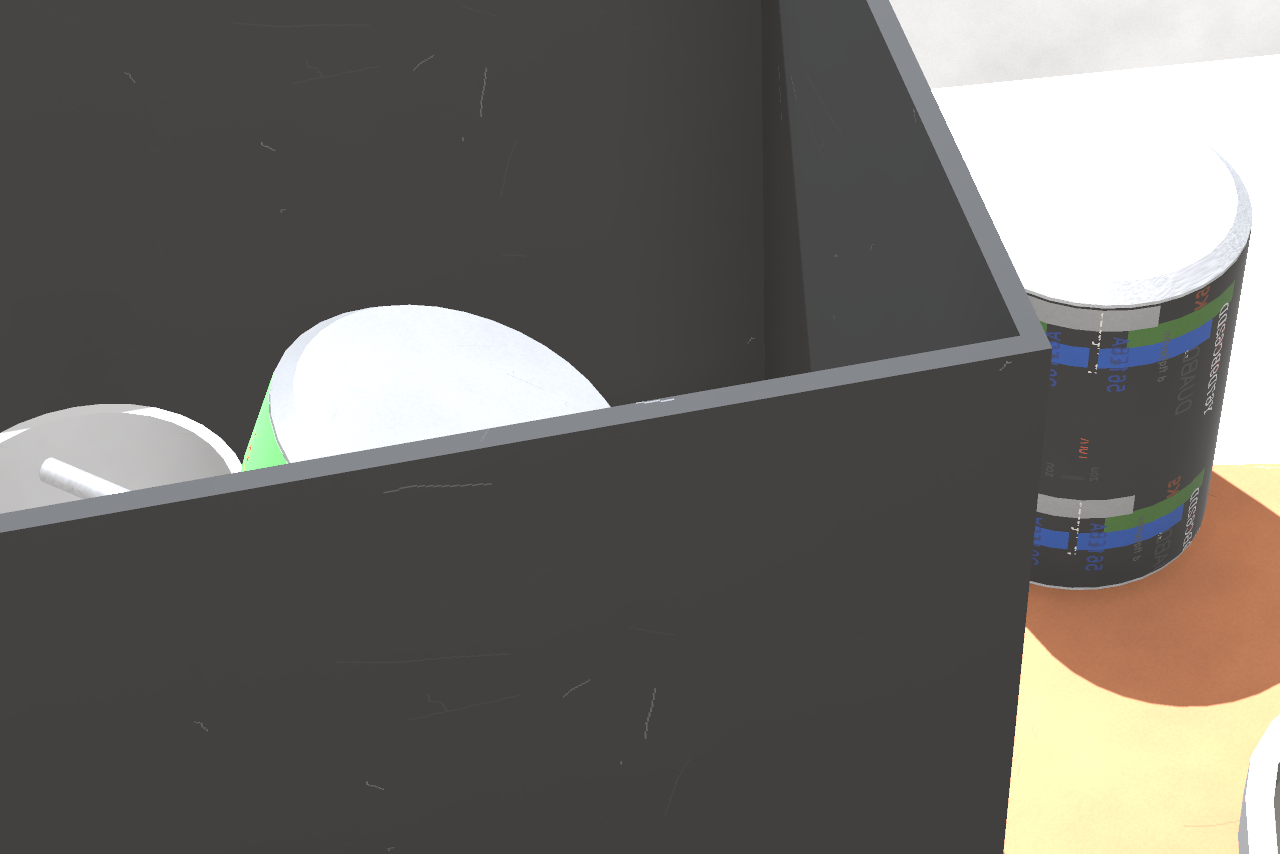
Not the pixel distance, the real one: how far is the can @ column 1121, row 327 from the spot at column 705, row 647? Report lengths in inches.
About 7.4 inches
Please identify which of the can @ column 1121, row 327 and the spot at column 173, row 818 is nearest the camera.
The spot at column 173, row 818
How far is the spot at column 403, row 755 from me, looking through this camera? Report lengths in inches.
About 19.0 inches
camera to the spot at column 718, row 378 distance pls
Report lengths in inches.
About 27.9 inches
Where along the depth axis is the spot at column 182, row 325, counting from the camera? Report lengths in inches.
About 25.9 inches
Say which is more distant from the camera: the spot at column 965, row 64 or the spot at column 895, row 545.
The spot at column 965, row 64
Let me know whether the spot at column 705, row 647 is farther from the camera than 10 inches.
Yes
